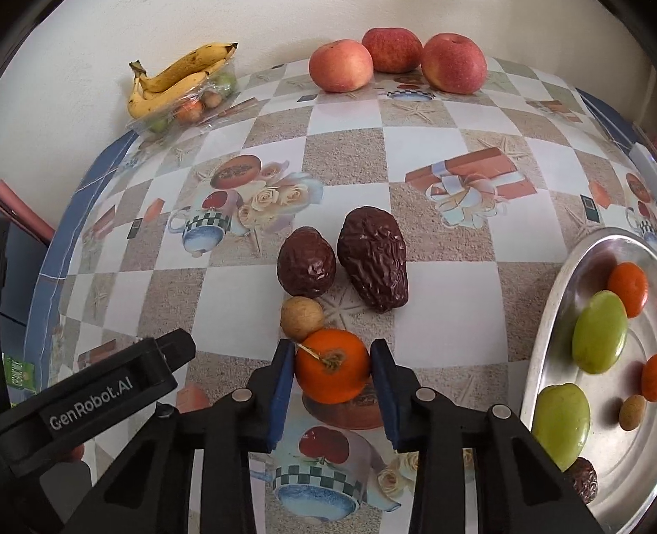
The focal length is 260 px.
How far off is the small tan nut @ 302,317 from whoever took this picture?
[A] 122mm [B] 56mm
[A] 122mm

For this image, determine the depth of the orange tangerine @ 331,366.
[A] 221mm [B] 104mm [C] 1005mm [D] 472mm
[B] 104mm

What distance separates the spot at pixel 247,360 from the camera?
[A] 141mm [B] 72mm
[A] 141mm

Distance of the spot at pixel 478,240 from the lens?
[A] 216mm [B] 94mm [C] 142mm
[C] 142mm

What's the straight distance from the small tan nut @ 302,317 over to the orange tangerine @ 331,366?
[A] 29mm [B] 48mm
[A] 29mm

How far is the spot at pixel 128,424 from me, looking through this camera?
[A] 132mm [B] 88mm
[A] 132mm

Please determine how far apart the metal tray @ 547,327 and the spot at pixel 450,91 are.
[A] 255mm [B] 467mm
[A] 255mm

